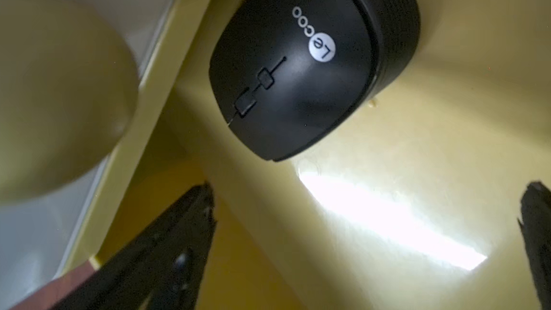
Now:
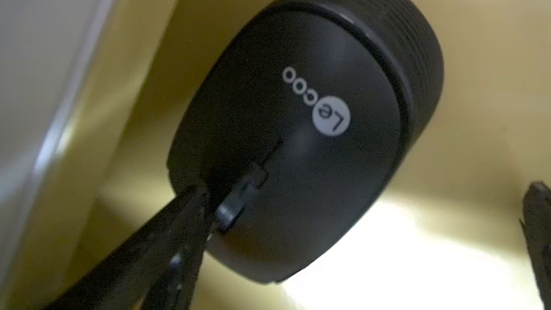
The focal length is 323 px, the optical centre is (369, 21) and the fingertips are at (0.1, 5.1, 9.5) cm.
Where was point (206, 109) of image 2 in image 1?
[238, 28]
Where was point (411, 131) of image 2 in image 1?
[380, 69]
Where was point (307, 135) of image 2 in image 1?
[304, 57]
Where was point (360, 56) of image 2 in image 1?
[348, 7]
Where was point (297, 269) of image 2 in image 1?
[290, 153]
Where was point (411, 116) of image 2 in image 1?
[380, 57]
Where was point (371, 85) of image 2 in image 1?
[353, 30]
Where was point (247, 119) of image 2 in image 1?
[264, 39]
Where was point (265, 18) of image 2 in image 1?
out of view
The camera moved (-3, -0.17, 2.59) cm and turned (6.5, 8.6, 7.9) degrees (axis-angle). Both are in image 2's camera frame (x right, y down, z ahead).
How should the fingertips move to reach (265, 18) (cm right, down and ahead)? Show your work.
In image 1: out of view, so can't triangulate
Depth by eye: about 9.3 cm
Right of the camera = (x - centre x) * depth / focal length = (265 - 369) * 9.3 / 323 = -3.0 cm
Down from the camera = (y - centre y) * depth / focal length = (18 - 21) * 9.3 / 323 = -0.1 cm
From the fingertips = (right, down, depth) - fingertips = (-3.0, -0.1, 9.3) - (0.1, 5.1, 9.5) = (-3.1, -5.2, -0.2) cm
Would closing now pinch that exact spot? no
